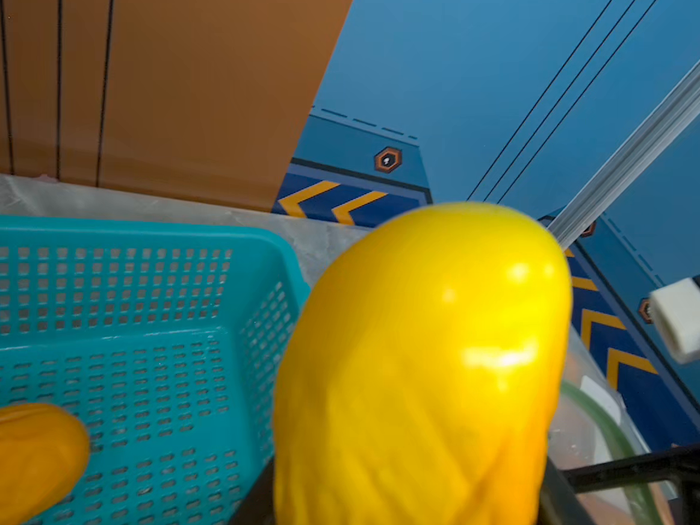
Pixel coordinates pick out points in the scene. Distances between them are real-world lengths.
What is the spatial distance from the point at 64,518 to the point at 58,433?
2.60 inches

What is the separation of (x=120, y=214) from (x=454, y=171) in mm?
452

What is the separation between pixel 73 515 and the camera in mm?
320

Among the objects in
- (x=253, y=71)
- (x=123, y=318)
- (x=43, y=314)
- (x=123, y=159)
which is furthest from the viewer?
(x=123, y=159)

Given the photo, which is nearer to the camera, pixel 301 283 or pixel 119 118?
pixel 301 283

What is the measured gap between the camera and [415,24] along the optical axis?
442 millimetres

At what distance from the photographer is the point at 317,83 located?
0.473 metres

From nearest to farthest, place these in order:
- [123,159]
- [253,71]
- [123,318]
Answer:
[123,318] → [253,71] → [123,159]

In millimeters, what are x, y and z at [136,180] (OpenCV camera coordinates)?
(-250, -96, 525)

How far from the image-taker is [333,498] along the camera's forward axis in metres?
0.073

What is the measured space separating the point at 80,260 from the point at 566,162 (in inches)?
27.83

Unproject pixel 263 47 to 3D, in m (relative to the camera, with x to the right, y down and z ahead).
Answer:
(-0.089, -0.215, 0.430)

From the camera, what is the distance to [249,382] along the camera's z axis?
40.5 cm

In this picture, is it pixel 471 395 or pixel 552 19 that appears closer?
pixel 471 395

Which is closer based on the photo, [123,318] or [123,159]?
[123,318]

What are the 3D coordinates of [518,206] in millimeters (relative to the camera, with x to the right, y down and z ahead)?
(331, -102, 744)

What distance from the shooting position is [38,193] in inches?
18.18

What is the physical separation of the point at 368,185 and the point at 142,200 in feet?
0.948

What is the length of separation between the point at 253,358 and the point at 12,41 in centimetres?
33.8

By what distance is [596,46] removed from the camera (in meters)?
0.510

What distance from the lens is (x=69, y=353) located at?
1.239 ft

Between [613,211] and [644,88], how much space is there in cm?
22.4

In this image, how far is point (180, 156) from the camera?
51.2 centimetres
